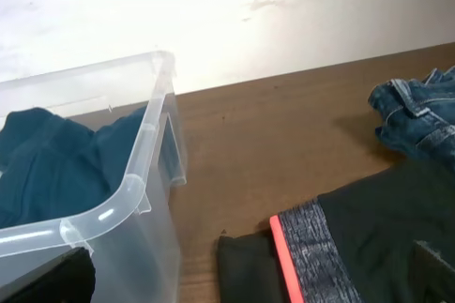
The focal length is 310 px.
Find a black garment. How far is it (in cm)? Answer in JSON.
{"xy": [253, 293], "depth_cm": 22.2}
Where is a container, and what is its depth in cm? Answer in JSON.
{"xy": [91, 93], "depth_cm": 37.2}
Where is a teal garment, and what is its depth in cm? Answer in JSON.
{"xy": [62, 161], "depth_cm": 29.6}
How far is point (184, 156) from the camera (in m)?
0.401
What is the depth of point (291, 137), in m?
0.418
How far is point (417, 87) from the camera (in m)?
0.329
